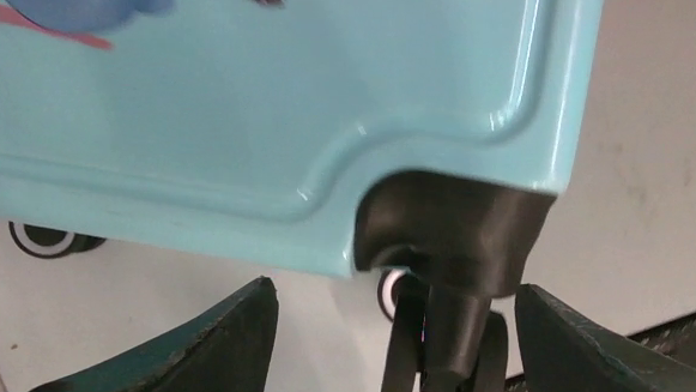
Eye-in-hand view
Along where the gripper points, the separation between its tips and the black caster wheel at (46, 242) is 7.4 in.
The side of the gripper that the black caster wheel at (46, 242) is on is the left.
